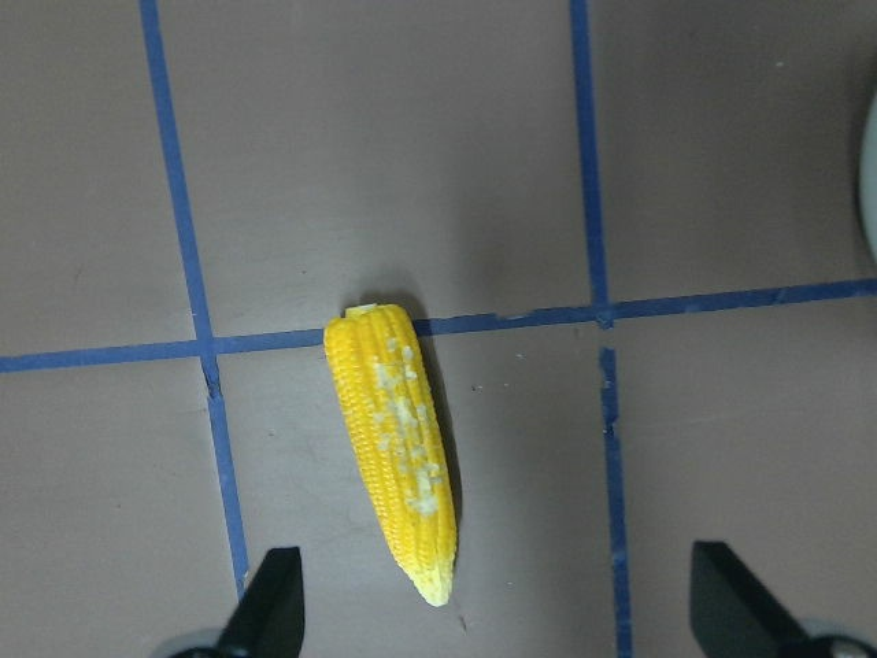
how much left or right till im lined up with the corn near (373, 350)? Left: 5.0 cm.
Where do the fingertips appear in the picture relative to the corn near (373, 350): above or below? Below.
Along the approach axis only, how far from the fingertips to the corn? Roughly 17.9 cm.
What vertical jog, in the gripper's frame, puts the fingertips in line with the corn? Up: 2.7 cm.
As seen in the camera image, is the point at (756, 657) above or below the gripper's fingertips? Below.
